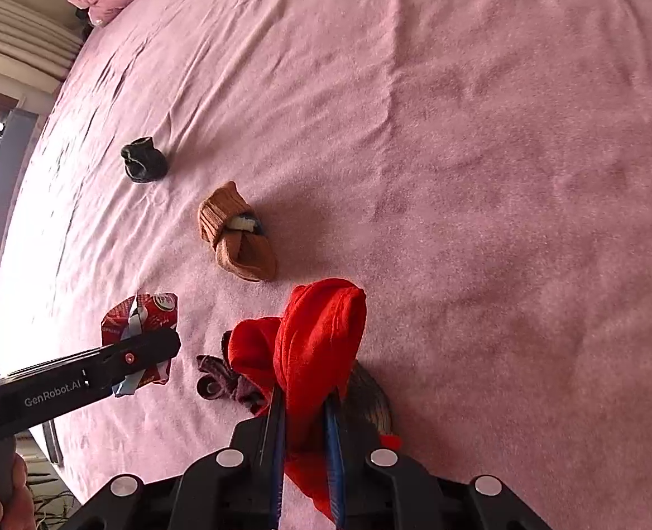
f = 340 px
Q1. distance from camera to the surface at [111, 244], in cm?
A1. 41.7 centimeters

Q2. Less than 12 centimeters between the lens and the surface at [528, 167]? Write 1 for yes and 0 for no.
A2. 0

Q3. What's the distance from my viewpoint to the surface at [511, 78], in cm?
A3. 21.2 centimeters

